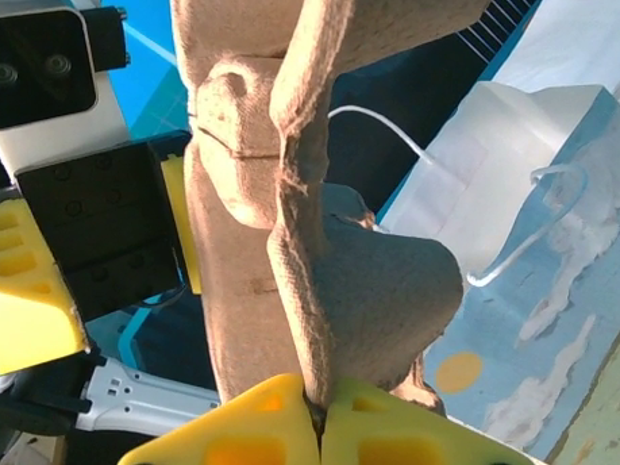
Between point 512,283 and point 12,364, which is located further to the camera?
point 512,283

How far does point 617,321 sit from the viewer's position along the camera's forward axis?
0.350 m

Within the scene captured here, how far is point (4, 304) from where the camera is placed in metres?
0.147

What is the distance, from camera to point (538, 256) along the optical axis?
0.304 metres

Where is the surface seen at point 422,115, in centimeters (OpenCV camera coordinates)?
(18.6, -19.4, 86.6)

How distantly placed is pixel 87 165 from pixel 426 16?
0.548 feet

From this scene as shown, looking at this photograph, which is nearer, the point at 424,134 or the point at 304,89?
the point at 304,89

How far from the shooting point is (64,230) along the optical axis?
0.211m

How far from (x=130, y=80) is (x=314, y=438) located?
0.778 metres

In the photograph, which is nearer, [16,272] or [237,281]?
[237,281]

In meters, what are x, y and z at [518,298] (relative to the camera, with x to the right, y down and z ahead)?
(0.122, 0.038, 0.310)

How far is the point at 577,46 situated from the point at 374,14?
2.187 ft

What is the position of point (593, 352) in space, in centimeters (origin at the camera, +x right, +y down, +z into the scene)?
(18.8, 7.9, 35.1)

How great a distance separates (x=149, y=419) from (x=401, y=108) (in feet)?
1.924

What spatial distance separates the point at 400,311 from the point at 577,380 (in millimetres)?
319

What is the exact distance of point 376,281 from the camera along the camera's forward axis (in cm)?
9.2

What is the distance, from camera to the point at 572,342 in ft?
1.113

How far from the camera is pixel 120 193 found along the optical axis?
0.712 feet

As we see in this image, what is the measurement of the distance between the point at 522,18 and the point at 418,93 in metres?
0.215

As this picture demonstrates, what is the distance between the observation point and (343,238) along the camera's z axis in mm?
94

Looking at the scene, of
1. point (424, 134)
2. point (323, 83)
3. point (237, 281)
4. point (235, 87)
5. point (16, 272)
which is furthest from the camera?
point (424, 134)

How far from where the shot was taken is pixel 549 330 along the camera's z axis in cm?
32.8

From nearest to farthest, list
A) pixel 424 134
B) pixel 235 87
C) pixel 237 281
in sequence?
1. pixel 235 87
2. pixel 237 281
3. pixel 424 134
